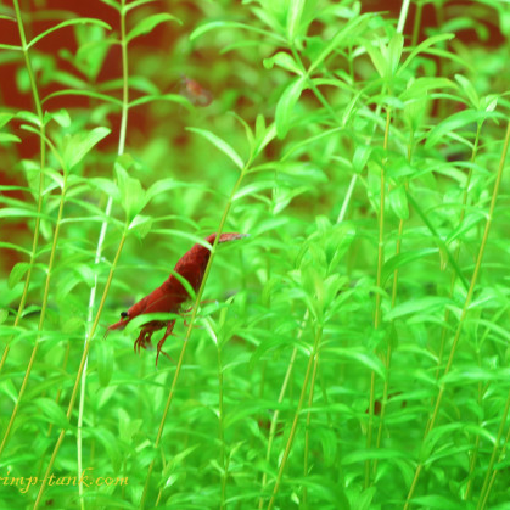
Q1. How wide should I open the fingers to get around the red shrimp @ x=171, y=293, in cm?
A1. 0.4 cm

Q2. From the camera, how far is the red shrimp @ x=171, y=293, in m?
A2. 0.178 m

